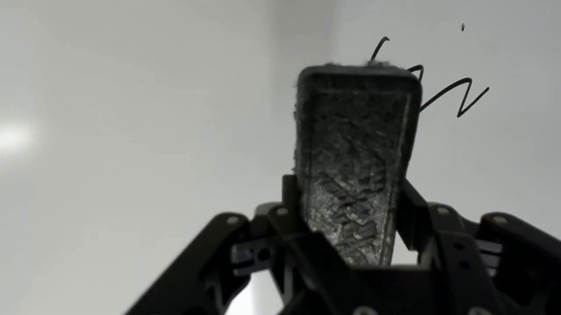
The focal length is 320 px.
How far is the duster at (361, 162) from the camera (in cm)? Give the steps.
Actual size ≈ 4.8 cm
Edge pixels: (294, 151), (406, 170)
Apparent size = √((406 − 294)² + (170 − 151)²) = 114 px
Distance from the camera = focal length × actual size ÷ apparent size = 320 × 4.8 ÷ 114 = 13.5 cm
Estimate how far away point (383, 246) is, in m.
0.15
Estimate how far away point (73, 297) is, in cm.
32.9
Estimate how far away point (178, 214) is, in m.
0.32
